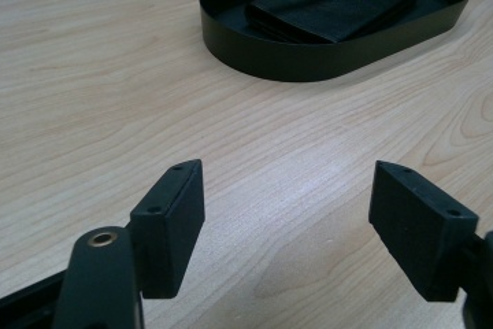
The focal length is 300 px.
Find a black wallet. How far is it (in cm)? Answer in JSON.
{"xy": [297, 21], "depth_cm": 24.6}
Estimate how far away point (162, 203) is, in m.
0.072
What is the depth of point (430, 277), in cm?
7.2
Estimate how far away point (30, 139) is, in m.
0.175
